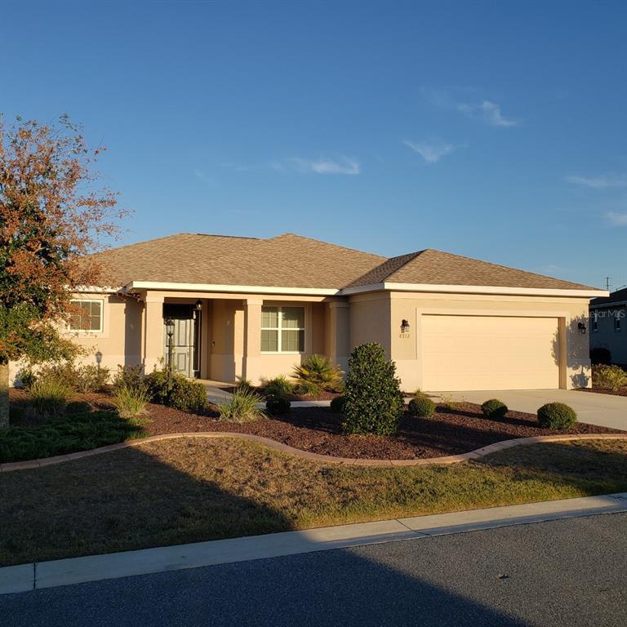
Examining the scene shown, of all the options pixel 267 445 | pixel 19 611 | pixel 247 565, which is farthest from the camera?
pixel 267 445

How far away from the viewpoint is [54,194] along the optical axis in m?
10.3

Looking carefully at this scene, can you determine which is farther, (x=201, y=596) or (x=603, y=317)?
(x=603, y=317)

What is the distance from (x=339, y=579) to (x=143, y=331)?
15033 mm

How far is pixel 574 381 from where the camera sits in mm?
19031

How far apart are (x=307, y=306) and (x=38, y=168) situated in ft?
36.8

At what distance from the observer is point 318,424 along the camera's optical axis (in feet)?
38.6

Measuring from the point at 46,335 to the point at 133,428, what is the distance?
222 centimetres

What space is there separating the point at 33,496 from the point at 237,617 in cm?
388

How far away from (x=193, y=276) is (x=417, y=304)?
657 cm

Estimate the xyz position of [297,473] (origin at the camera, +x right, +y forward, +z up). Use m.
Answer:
(-0.21, 8.15, -2.10)

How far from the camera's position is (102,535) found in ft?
19.3

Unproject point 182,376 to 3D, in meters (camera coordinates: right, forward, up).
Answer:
(-2.98, 14.07, -1.44)

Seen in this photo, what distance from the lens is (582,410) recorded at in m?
14.3

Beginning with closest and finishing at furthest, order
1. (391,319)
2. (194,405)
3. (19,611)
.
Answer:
1. (19,611)
2. (194,405)
3. (391,319)

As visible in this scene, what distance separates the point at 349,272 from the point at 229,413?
10.6 meters

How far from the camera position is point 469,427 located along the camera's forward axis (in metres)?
11.6

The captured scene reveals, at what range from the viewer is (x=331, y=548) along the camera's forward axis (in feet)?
18.0

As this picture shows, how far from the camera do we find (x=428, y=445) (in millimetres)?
9914

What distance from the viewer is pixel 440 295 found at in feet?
58.2

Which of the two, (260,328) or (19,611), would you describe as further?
(260,328)

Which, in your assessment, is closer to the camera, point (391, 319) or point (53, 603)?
point (53, 603)

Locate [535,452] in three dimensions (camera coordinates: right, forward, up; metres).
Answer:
(3.43, 9.55, -2.15)
